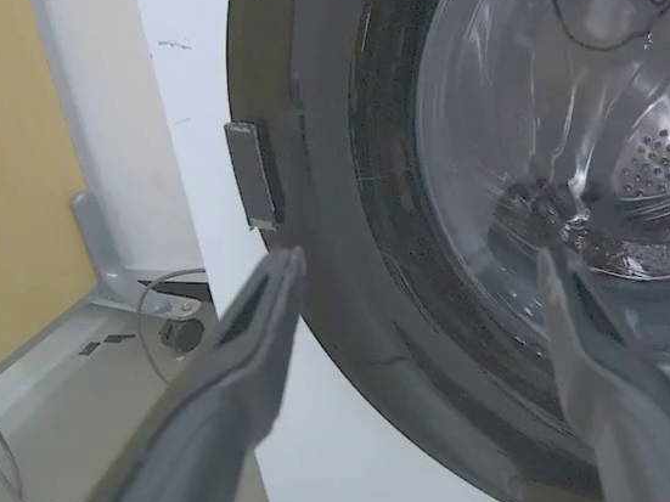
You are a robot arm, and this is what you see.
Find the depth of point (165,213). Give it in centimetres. 108.1 centimetres
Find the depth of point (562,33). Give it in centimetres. 30.7 centimetres
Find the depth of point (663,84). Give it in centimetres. 31.0 centimetres
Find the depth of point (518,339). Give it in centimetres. 36.4 centimetres
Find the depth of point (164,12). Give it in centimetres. 33.4 centimetres
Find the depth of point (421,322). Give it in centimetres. 35.8 centimetres
